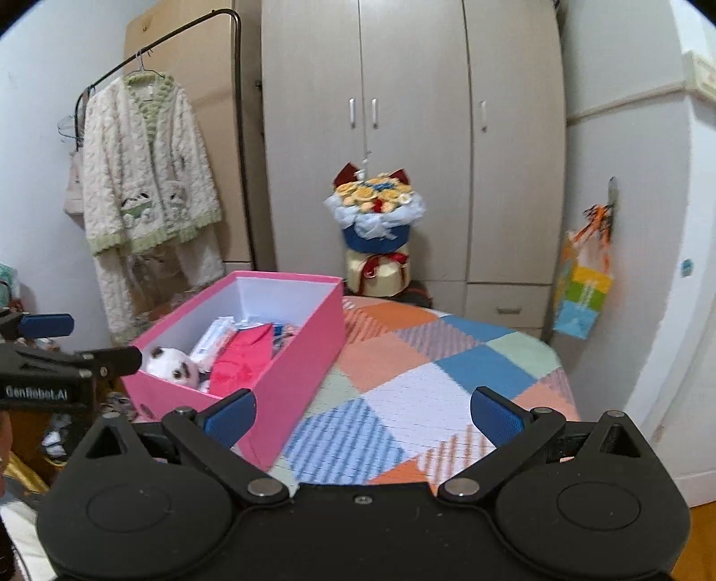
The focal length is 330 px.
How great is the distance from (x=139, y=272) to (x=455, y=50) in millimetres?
1668

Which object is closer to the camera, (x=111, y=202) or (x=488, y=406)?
(x=488, y=406)

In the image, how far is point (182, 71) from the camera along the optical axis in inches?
38.95

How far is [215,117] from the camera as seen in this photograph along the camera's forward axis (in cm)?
107.8

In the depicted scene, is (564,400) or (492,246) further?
(492,246)

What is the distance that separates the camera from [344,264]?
1196 millimetres

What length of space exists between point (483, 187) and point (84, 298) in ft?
5.912

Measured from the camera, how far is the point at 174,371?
1.148 ft

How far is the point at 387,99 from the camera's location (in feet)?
3.004

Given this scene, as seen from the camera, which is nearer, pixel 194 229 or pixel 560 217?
pixel 560 217

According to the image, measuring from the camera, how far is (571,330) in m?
0.749

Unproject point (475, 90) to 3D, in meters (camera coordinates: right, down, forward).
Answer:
(0.369, -0.729, 0.856)

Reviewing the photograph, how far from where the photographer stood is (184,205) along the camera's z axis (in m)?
1.086

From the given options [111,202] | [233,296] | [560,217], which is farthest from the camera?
[560,217]

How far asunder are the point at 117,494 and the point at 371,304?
0.657m

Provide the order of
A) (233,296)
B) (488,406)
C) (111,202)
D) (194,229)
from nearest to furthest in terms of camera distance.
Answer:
(488,406), (233,296), (111,202), (194,229)

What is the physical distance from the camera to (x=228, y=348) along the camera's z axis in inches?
17.12

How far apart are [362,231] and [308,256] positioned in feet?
1.303

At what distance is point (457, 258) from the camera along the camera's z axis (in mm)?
1130

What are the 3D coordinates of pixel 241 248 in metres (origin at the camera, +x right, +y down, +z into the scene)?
(-0.509, -0.283, 1.341)

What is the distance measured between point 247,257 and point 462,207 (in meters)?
0.892

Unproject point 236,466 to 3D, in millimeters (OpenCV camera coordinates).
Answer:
(-26, 31, 61)

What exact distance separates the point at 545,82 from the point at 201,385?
126.7 cm
